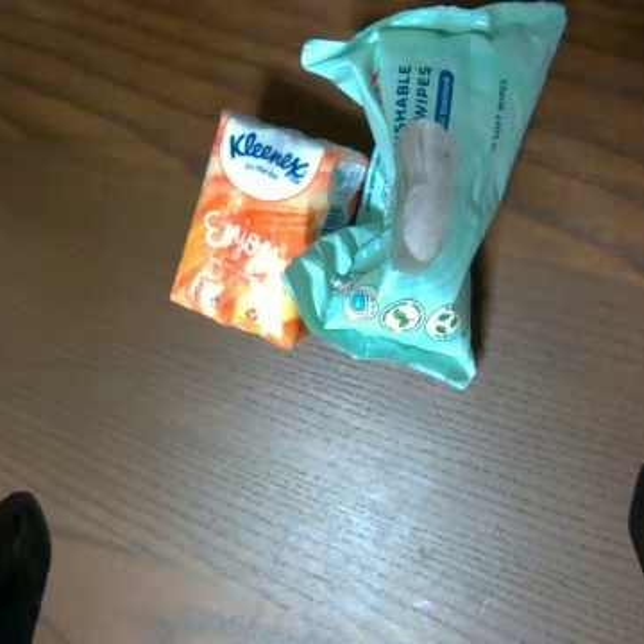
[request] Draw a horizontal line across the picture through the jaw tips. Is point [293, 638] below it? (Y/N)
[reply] Y.
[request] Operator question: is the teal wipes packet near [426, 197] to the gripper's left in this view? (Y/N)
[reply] N
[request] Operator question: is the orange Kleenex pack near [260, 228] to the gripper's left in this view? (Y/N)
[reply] Y
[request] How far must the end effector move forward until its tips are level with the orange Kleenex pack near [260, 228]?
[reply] Something like 12.2 centimeters.
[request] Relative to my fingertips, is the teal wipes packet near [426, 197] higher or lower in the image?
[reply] The teal wipes packet near [426, 197] is higher in the image.
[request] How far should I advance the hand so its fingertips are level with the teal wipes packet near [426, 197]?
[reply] About 10.0 centimeters, forward only.
